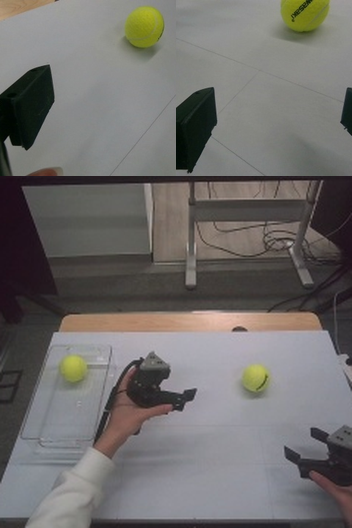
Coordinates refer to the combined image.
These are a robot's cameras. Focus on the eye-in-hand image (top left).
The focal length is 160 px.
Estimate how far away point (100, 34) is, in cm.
29.5
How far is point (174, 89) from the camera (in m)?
0.25
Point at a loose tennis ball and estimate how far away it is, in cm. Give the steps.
Position in the image: (144, 26)
Endpoints: (124, 27), (163, 27)
Size in pixels = 163 − 124 = 39 px
Physical size ≈ 6.2 cm
Distance = focal length × physical size ÷ size in pixels = 160 × 6.2 ÷ 39 = 25.4 cm
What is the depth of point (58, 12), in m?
0.32
